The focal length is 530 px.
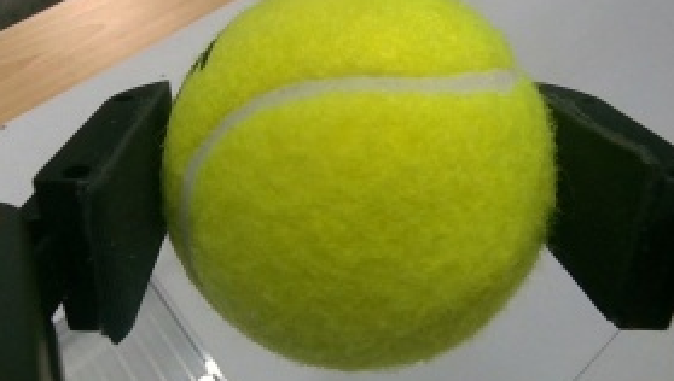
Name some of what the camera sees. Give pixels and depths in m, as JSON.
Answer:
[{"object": "yellow tennis ball", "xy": [358, 170], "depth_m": 0.065}]

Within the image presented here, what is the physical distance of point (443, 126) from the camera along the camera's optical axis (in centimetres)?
6.6

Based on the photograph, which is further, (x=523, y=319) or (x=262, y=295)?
(x=523, y=319)

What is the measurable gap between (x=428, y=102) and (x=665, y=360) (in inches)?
9.94

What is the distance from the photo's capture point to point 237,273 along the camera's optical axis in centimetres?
7.2

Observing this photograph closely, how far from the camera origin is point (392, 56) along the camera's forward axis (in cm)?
6.8

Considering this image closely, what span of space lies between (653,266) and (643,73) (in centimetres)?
31.2

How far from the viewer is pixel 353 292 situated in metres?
0.068

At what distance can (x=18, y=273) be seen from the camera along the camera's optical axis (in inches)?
2.43

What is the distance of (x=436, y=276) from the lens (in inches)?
2.70

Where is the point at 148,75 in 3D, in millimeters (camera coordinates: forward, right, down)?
(320, -118, -72)

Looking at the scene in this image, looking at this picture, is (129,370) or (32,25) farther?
(32,25)

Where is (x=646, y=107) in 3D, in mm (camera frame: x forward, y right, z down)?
(327, 190, -52)

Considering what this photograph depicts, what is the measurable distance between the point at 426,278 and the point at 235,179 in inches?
1.10

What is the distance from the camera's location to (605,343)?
0.841 feet

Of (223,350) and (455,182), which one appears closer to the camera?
(455,182)

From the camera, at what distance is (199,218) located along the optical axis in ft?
0.243

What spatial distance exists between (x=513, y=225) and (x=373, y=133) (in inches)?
0.93
